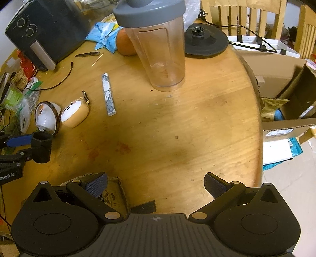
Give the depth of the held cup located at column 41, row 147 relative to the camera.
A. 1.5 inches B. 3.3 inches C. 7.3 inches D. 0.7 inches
C
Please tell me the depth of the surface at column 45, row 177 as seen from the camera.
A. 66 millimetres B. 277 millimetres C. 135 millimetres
B
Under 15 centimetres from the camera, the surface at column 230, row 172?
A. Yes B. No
B
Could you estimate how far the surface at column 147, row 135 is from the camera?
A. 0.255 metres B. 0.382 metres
A
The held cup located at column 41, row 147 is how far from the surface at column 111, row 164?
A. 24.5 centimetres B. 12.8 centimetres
B
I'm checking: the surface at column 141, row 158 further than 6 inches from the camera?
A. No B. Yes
B
